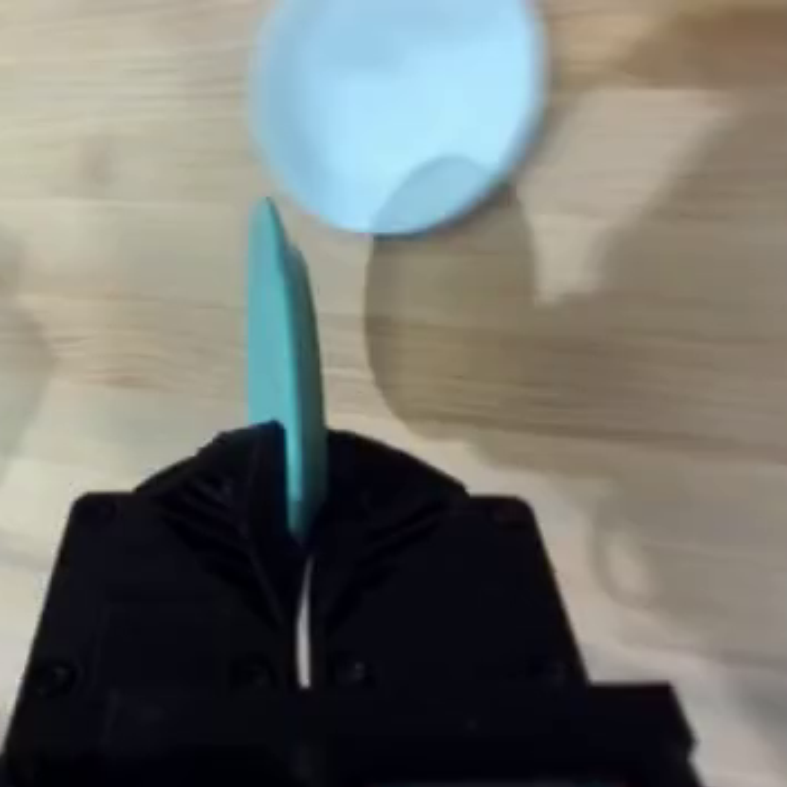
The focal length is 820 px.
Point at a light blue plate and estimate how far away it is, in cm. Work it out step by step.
Position in the image: (401, 81)
Opposite edges: (251, 117), (539, 117)
Span in the image = 539 - 251 = 288 px
Real span ~ 11.6 cm
Depth = focal length * real span / span in the image = 820 * 11.6 / 288 = 33.0 cm
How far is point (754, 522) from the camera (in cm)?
32.2
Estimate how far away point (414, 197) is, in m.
0.328
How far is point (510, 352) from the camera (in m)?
0.338
